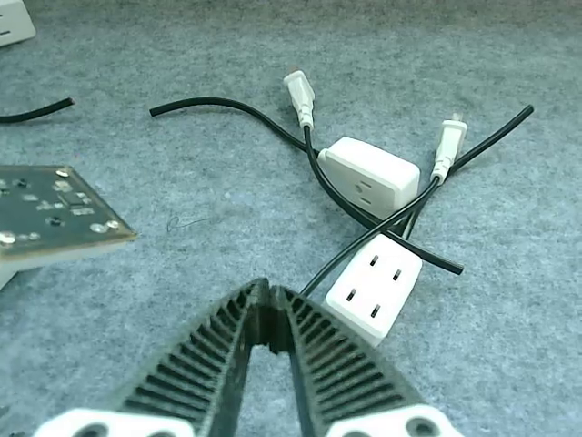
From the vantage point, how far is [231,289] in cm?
19.4

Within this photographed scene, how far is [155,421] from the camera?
7.4 cm

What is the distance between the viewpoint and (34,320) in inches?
7.13

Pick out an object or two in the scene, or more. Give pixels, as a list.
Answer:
- black cables [218, 102]

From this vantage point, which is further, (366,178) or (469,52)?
(469,52)

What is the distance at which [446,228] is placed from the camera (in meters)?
0.221

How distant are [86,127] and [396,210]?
0.626 ft

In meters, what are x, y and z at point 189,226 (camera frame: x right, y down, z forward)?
(-0.059, 0.003, 0.214)

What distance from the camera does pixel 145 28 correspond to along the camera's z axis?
0.315 meters

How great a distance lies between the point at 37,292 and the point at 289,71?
8.16 inches

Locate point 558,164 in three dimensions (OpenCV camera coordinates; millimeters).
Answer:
(156, -34, 250)

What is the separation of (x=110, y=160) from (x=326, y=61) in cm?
16.5

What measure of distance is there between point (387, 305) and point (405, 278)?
0.056ft

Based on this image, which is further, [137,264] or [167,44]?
[167,44]

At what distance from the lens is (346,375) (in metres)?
0.091

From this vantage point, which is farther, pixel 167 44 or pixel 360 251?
pixel 167 44

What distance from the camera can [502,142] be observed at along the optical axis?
259 mm

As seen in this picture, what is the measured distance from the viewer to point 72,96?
0.878ft
